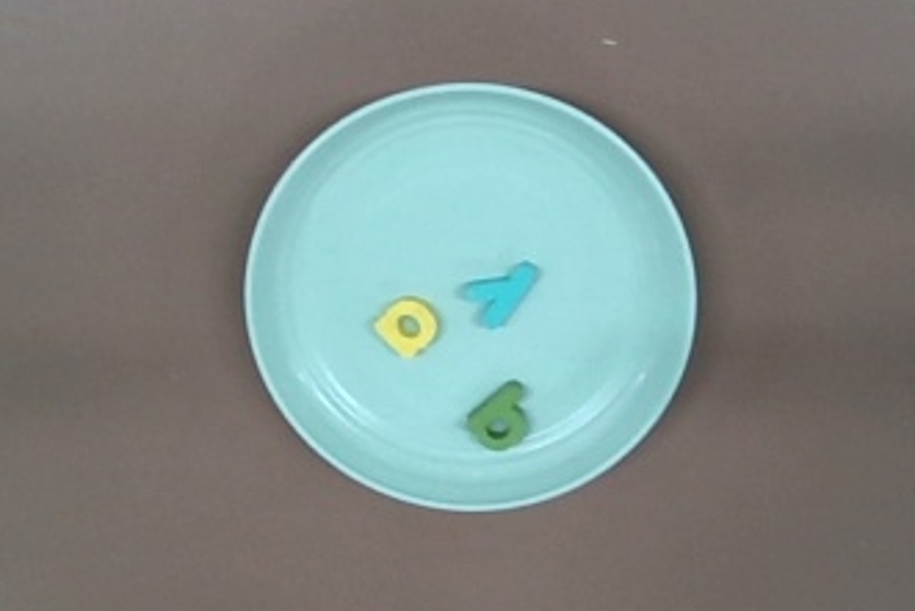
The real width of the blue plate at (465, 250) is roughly 19.8 cm.
